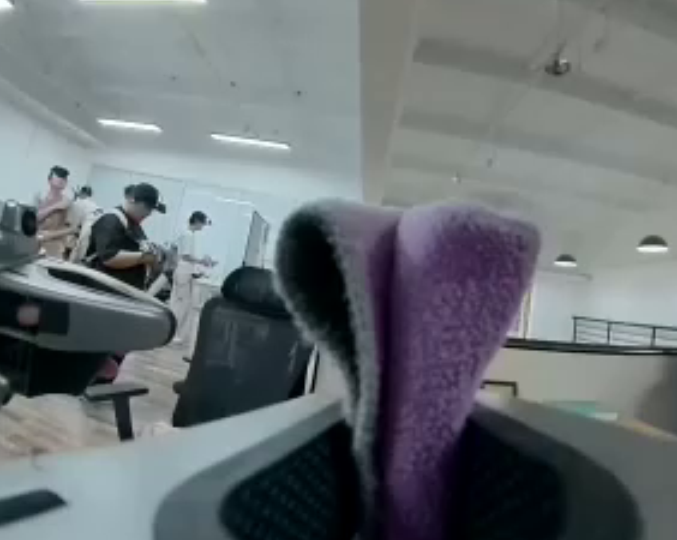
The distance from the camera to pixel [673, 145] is 347 cm.
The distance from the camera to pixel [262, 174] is 607 cm.
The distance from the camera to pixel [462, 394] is 9 cm.
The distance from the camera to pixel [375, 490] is 10 cm.
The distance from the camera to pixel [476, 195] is 598 cm.
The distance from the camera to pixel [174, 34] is 367 cm.
